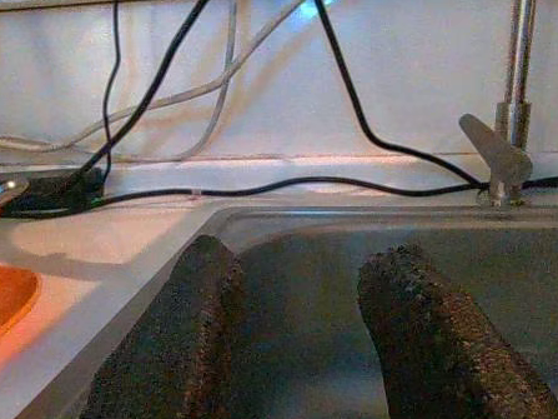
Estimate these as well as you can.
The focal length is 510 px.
> Can you tell how far the spot at (239,176) is from the camera?
A. 87 centimeters
B. 52 centimeters
C. 32 centimeters
D. 146 centimeters
B.
> From the camera, how far is the spot at (298,165)?
A. 76 centimeters
B. 35 centimeters
C. 52 centimeters
D. 24 centimeters
C.
> From the camera, how far is the spot at (31,415)?
A. 19 centimeters
B. 9 centimeters
A.
